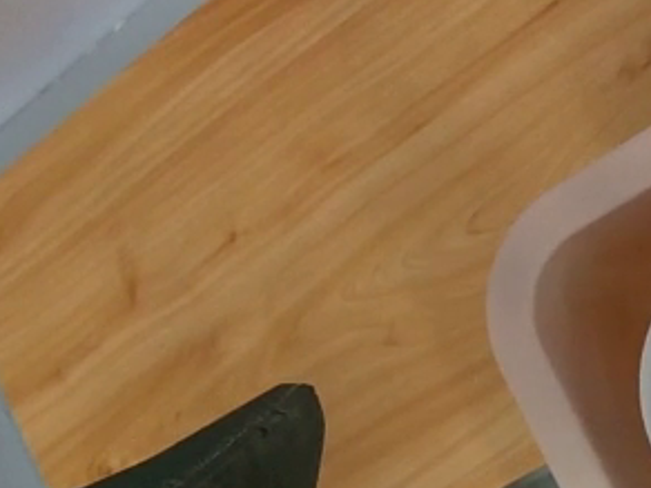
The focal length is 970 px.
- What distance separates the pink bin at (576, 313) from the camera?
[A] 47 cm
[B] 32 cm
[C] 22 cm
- [C] 22 cm
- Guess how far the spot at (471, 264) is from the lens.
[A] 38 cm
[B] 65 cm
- [A] 38 cm
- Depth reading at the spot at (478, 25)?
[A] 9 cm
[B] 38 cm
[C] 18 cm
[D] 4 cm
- [B] 38 cm
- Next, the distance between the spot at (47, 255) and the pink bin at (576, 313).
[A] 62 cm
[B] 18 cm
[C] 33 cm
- [C] 33 cm
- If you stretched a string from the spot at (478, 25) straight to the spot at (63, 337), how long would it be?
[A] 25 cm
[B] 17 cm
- [A] 25 cm
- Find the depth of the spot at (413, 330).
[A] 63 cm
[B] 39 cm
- [B] 39 cm
